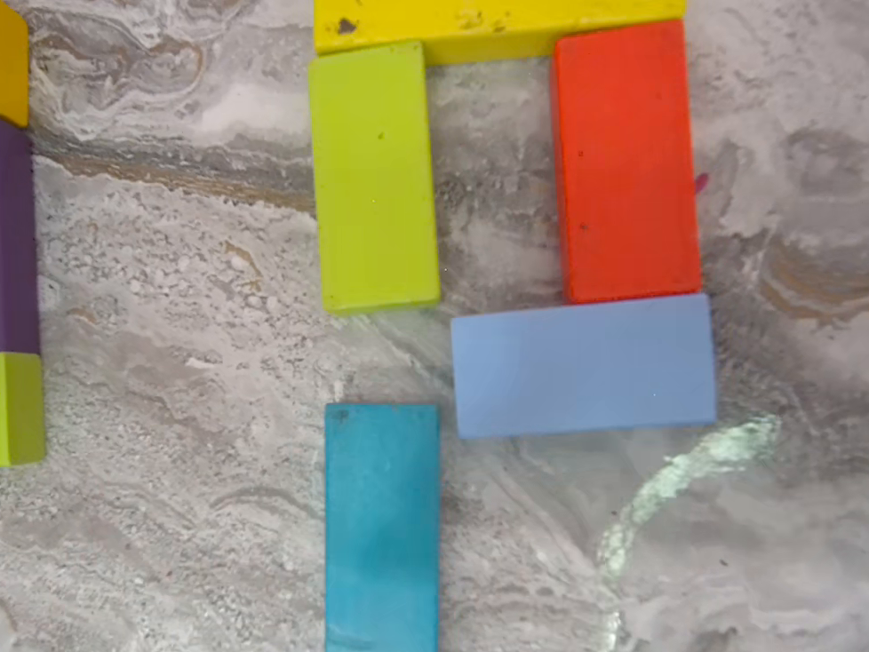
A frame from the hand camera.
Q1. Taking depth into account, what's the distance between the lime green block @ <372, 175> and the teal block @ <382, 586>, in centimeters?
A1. ~9.7 centimeters

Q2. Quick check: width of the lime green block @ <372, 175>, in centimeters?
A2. I'd say 3.0 centimeters.

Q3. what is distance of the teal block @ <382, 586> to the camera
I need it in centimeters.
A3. 15.3 centimeters or so.

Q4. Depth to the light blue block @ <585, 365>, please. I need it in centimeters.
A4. That's 14.4 centimeters.

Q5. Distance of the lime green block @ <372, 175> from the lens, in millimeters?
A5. Estimated at 150 millimeters.

